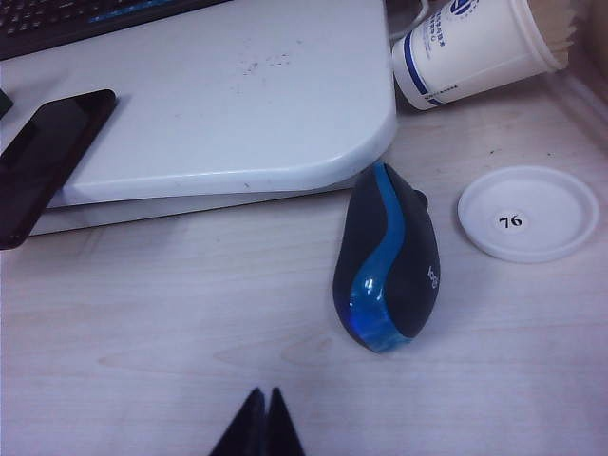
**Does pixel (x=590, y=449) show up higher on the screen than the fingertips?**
No.

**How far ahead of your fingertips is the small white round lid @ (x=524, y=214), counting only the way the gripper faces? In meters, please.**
0.15 meters.

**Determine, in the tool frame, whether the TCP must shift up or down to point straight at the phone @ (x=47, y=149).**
Down.

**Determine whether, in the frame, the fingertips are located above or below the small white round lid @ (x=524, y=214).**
Below.

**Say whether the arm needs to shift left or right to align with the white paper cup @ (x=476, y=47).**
Right.

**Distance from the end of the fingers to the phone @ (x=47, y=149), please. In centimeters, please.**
29 centimeters.

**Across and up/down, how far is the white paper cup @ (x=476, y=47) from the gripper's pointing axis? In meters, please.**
Right: 0.10 meters, up: 0.04 meters.

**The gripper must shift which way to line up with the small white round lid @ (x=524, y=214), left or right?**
Right.

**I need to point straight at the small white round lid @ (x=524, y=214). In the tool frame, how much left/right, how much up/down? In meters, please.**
Right: 0.12 meters, down: 0.04 meters.

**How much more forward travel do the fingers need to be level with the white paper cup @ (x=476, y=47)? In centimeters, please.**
22 centimeters.

